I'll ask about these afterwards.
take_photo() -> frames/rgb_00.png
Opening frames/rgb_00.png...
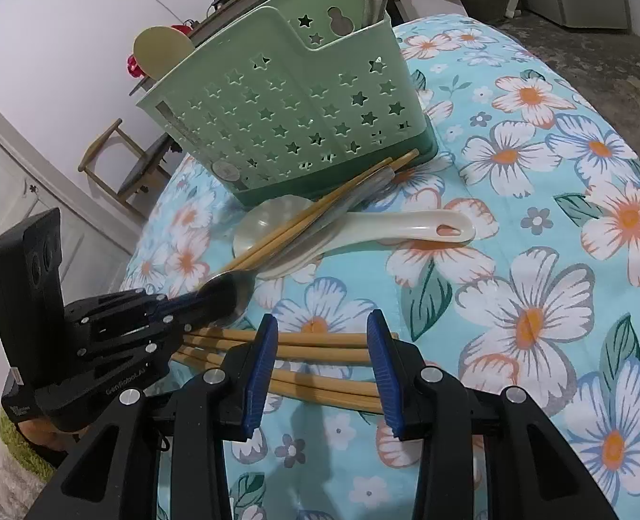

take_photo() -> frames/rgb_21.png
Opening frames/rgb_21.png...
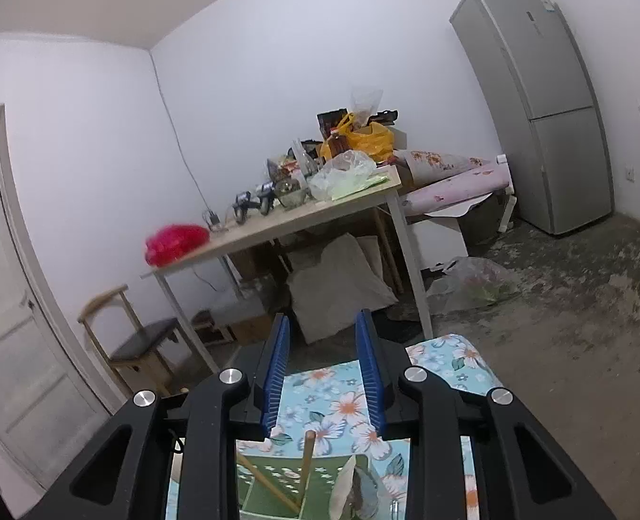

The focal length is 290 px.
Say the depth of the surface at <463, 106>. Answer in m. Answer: 1.733
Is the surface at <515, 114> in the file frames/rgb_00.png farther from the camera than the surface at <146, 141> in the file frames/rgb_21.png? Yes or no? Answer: no
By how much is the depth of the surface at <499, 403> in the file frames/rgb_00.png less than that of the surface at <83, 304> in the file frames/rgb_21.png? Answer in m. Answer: 1.170
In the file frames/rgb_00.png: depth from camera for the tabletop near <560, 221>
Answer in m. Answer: 0.112
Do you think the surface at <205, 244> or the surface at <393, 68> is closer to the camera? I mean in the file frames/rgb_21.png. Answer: surface at <205, 244>
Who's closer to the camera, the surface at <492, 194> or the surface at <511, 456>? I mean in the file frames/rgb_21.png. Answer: surface at <511, 456>
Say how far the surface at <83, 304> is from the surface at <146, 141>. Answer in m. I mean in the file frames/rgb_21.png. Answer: 1.453
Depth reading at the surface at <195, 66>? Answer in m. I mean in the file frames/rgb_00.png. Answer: 0.130
